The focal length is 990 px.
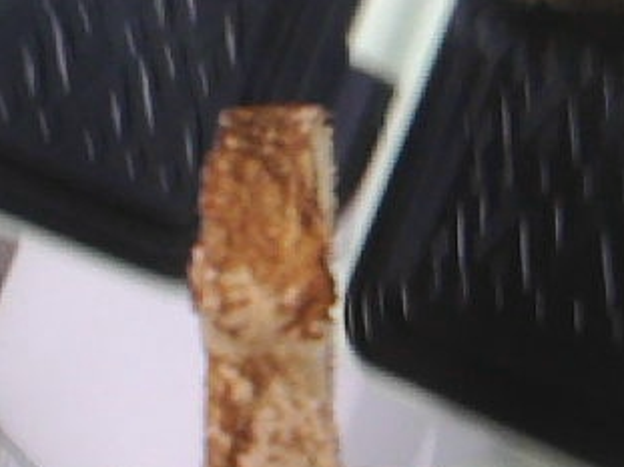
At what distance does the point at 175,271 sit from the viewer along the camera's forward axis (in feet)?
0.983

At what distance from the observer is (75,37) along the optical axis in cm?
28.4

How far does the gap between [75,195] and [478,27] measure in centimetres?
13.1

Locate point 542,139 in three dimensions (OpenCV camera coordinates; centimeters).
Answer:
(6.2, -2.5, 27.4)

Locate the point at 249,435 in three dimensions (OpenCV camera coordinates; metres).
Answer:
(-0.007, 0.022, 0.107)

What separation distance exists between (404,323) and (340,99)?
0.077m

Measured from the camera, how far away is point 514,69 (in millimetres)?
290

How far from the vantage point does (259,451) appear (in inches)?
4.20

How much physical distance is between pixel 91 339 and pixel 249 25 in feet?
1.008

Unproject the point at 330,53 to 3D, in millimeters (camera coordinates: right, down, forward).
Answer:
(5, -57, 315)

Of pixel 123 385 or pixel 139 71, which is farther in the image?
pixel 123 385

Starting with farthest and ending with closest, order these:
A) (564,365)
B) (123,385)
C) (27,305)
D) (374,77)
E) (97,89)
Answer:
(27,305)
(123,385)
(374,77)
(97,89)
(564,365)

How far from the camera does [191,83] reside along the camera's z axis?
30.1 cm

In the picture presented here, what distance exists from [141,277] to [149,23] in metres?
0.076

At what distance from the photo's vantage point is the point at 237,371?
10.6 cm

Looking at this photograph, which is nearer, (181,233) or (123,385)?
(181,233)

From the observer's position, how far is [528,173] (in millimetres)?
273

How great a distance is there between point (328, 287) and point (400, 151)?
0.687ft

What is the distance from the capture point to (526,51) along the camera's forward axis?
0.948 ft

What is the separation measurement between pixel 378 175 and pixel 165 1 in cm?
8.4

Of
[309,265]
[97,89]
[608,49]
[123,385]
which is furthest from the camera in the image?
[123,385]

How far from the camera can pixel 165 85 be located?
0.297 meters
